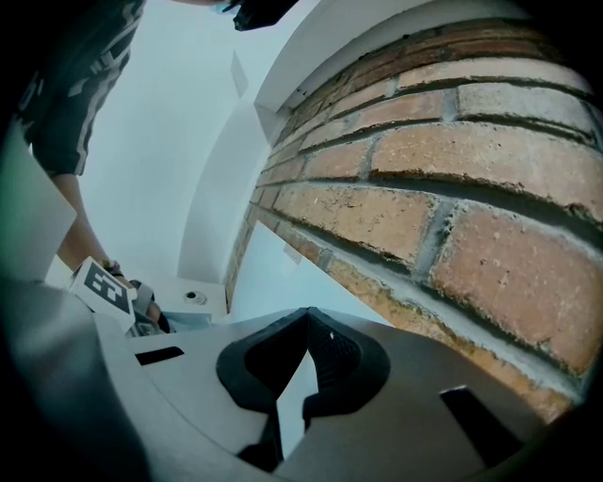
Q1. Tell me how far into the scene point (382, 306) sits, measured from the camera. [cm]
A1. around 7.2 cm

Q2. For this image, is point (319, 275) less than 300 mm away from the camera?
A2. yes

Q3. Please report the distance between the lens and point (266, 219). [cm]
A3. around 27.0 cm

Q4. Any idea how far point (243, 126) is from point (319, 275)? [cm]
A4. around 58.9 cm

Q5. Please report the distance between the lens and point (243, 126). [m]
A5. around 0.419 m

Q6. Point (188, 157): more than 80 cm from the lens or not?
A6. no

